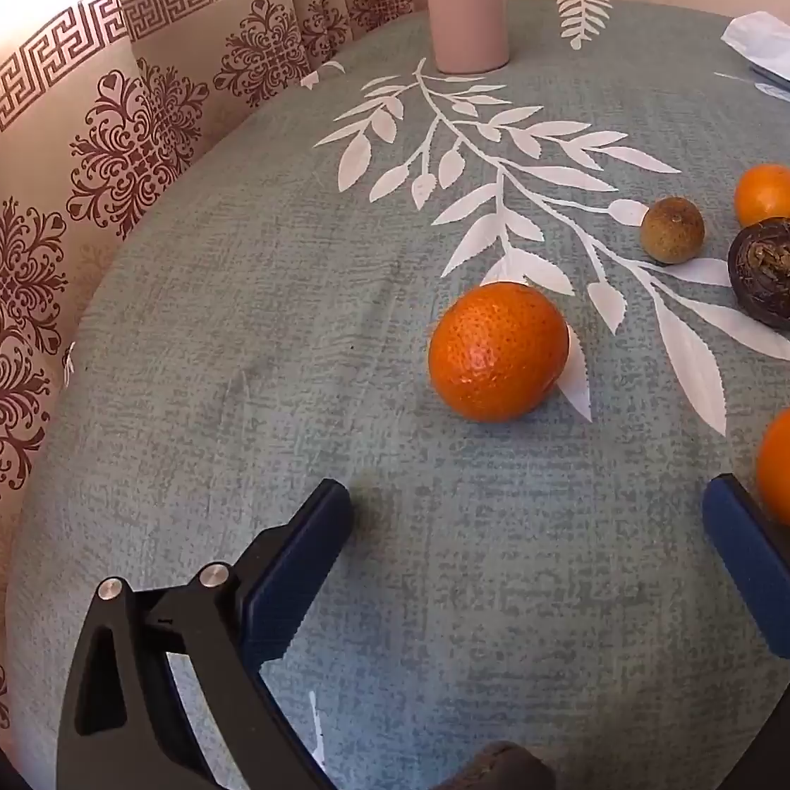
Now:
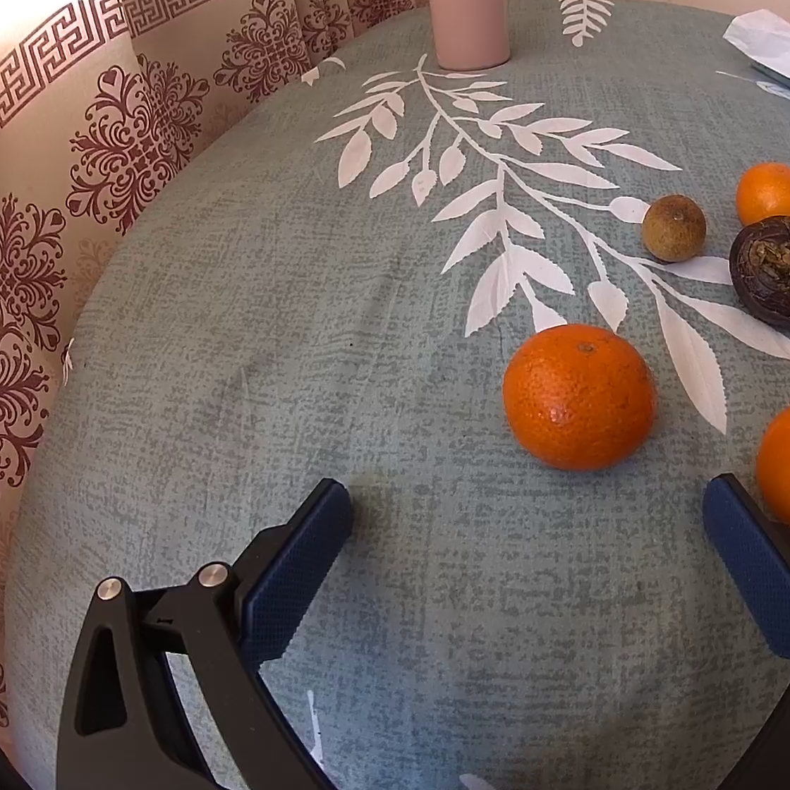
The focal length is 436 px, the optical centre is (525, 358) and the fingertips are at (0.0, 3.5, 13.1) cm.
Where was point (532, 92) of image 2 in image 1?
[531, 95]
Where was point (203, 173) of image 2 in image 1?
[203, 177]
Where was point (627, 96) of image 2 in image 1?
[626, 98]
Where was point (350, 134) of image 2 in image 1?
[349, 138]
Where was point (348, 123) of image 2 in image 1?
[347, 127]
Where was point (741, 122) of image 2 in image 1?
[740, 123]
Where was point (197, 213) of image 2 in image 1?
[197, 217]
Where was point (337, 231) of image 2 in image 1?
[337, 235]
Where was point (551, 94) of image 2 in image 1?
[550, 96]
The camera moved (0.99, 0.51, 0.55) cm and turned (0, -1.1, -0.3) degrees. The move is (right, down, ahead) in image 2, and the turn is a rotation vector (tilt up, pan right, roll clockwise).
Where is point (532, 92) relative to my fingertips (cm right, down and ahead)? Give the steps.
Same point in image 1: (531, 95)
Lens distortion: too large to triangulate
Estimated depth ≈ 25.5 cm
Right of the camera ≈ 0.5 cm
Down from the camera ≈ -18.0 cm
Offset = (right, down, depth) - fingertips = (0.5, -18.0, 25.5) - (0.0, 3.5, 13.1) = (0.5, -21.5, 12.4) cm
Would closing now pinch that exact spot? no
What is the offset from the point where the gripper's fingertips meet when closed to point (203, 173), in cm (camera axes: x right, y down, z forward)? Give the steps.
Same point in image 1: (203, 177)
Lens distortion: too large to triangulate
Estimated depth ≈ 20.2 cm
Right of the camera ≈ -20.5 cm
Down from the camera ≈ -11.8 cm
Offset = (right, down, depth) - fingertips = (-20.5, -11.8, 20.2) - (0.0, 3.5, 13.1) = (-20.5, -15.3, 7.1) cm
Would closing now pinch that exact spot? no
